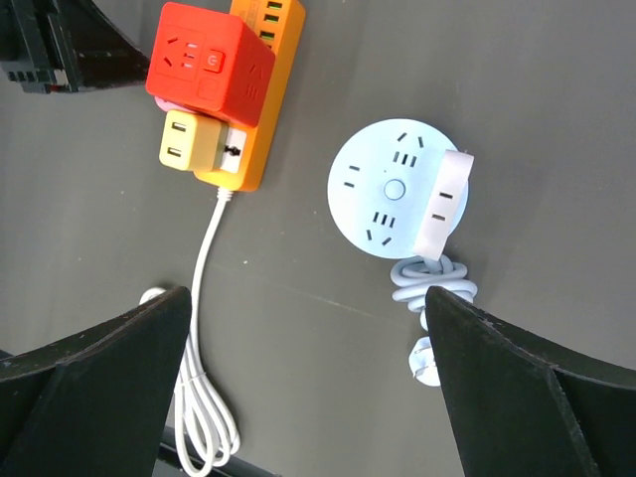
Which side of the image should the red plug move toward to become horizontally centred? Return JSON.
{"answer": "right"}
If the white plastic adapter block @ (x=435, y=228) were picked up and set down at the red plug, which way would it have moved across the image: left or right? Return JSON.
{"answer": "left"}
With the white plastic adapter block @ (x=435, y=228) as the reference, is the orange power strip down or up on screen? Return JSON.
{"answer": "up"}
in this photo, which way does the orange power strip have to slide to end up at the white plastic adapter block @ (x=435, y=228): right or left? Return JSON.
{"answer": "right"}
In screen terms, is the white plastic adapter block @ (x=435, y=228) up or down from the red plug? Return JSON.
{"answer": "down"}
